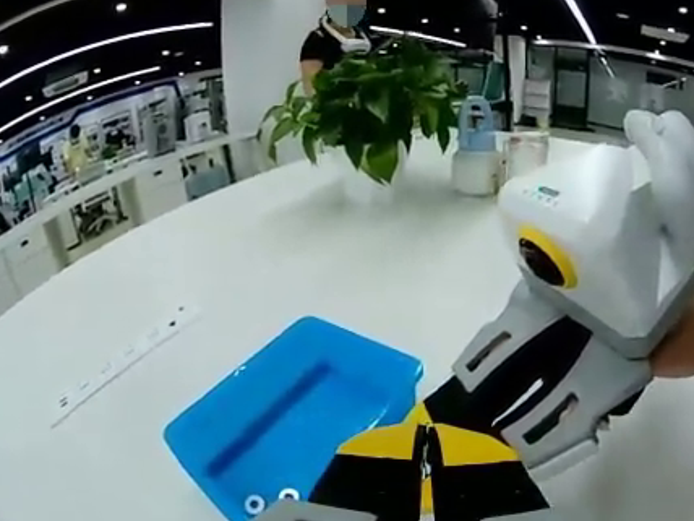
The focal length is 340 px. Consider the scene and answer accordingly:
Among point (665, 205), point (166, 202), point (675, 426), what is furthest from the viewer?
point (166, 202)

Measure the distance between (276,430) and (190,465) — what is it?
85 millimetres

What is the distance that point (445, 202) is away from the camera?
658 millimetres

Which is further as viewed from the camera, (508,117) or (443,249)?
(508,117)

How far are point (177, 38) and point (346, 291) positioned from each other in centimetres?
536.5

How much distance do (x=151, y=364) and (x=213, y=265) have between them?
0.750 ft

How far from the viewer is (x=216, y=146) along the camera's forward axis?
263.7 cm

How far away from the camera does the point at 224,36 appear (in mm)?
2898

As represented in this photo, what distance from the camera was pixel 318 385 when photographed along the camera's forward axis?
11.67 inches

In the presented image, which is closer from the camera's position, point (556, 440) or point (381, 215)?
point (556, 440)

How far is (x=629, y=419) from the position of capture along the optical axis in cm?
18.4

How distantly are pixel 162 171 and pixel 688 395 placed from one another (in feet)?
9.30

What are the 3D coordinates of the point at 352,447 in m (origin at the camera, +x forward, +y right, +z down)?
(0.086, -0.001, 0.052)

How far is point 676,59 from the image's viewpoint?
277.9 cm

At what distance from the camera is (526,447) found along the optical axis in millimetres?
111

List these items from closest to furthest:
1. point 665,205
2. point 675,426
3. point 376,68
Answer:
point 665,205, point 675,426, point 376,68

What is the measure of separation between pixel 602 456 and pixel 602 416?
135mm

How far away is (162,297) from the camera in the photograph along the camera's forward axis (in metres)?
0.48

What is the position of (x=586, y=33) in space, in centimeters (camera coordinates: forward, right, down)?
(361.6, 360.9, -377.6)

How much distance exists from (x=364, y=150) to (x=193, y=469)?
21.06 inches

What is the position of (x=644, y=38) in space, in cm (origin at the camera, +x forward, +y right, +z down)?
(300.1, 445.6, -367.2)

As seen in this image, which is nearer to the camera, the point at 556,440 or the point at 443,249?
the point at 556,440

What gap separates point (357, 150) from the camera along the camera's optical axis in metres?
0.58
